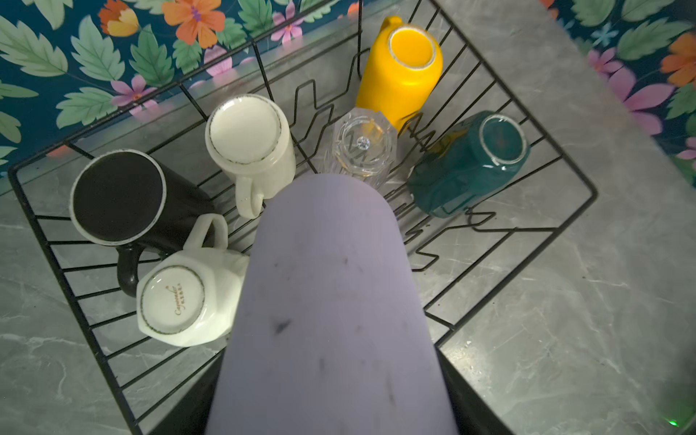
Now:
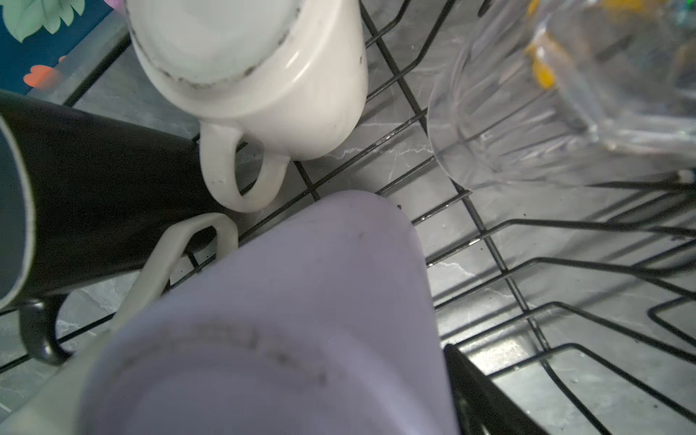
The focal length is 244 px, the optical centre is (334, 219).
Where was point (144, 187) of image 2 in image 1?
[188, 200]
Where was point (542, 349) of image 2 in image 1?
hidden
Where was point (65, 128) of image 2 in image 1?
[167, 171]
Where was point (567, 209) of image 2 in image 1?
hidden
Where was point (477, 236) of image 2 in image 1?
hidden
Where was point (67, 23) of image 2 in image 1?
[97, 121]
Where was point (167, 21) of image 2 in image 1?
[222, 137]
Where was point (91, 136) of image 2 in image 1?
[172, 175]
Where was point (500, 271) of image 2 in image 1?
hidden
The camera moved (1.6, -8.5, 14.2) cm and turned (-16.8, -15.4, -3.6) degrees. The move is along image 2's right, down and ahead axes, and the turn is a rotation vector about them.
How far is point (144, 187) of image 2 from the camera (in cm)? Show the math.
Match in image 1: (188, 200)
Lens distortion: small
Corrected for the turn = (188, 200) rotated by (16.8, 15.4, 3.6) degrees = (263, 123)
Shift in x = 263 − 144 = 119 px
Pixels from centre = 263 − 334 = -71 px
Depth = (focal length × move right − pixels from centre × move ahead) / shift = (244 × 1.6 − (-71) × 14.2) / 119 = (390.4 − (-1008.2)) / 119 = 1398.6 / 119 = 11.8 cm
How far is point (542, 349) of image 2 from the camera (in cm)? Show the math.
Match in image 1: hidden, so can't triangulate
Estimated depth ≈ 16.5 cm
